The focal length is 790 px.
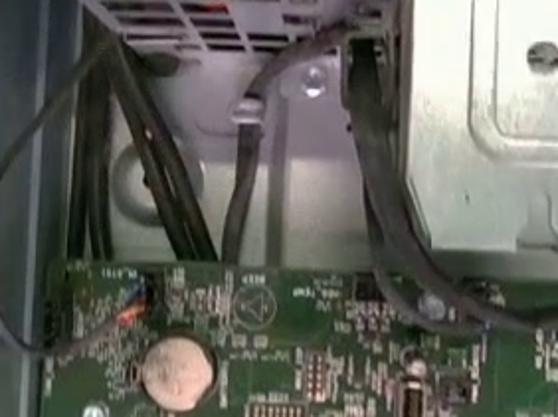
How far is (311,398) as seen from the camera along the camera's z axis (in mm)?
223

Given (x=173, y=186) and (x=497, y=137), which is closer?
(x=497, y=137)

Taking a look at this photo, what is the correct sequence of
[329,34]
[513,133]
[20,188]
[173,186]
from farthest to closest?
[173,186] → [20,188] → [329,34] → [513,133]

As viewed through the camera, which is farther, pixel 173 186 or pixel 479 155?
pixel 173 186

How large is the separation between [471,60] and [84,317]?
0.453 ft

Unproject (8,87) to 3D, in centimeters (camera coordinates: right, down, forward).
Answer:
(-6.9, -3.1, 20.5)

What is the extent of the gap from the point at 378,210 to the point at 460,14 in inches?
1.61

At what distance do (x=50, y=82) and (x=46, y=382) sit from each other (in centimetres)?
8.6

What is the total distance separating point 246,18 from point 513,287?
10.6 centimetres

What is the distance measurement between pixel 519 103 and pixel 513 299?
0.308ft

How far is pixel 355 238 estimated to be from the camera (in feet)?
0.78

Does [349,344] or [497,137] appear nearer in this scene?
[497,137]

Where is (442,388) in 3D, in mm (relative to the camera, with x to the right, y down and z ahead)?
(46, 51, 220)

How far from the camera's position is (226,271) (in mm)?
226

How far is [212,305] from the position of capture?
0.23 m

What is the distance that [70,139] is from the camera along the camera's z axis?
24.5 centimetres

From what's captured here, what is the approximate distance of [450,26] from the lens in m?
0.14

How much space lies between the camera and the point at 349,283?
22.3cm

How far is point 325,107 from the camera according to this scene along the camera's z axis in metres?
0.24

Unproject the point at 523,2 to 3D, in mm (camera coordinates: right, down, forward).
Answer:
(45, -38, 141)

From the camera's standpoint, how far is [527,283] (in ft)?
0.73

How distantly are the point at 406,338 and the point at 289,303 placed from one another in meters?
0.04

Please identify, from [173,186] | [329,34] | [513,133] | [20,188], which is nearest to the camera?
[513,133]
